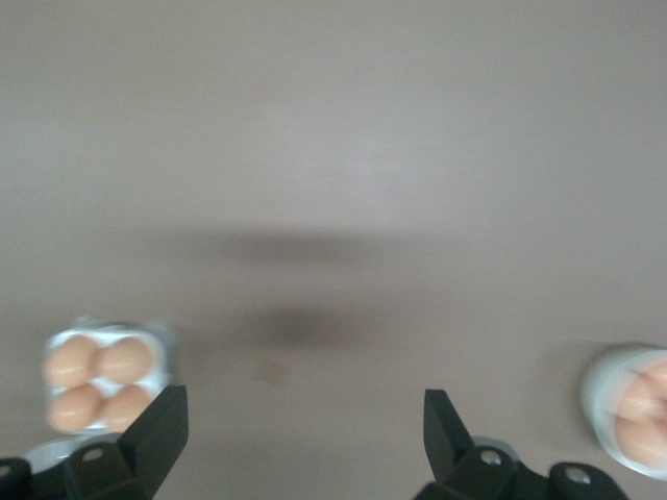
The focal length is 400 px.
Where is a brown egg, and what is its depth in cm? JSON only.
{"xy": [70, 364], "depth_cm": 34.5}
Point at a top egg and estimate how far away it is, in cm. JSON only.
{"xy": [126, 361], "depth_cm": 35.2}
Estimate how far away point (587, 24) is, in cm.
36.4
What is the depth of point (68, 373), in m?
0.344
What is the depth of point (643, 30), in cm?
36.4
